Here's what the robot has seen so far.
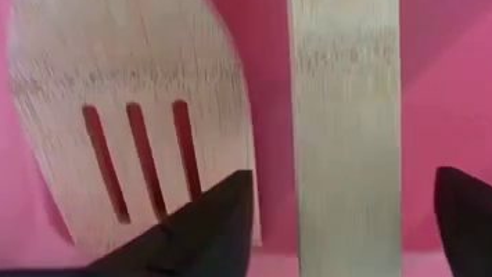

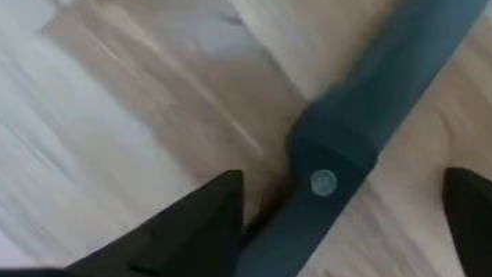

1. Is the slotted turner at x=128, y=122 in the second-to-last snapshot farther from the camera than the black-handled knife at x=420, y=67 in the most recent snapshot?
yes
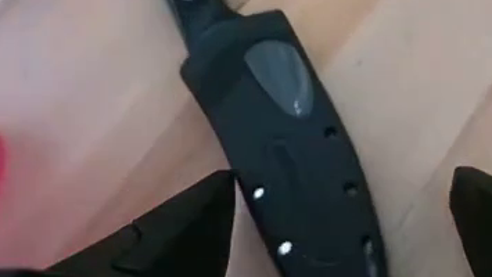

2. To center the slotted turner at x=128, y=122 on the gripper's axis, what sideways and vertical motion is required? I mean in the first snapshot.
left 2.5 inches and up 0.3 inches
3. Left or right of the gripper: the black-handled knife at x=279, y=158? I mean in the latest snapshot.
left
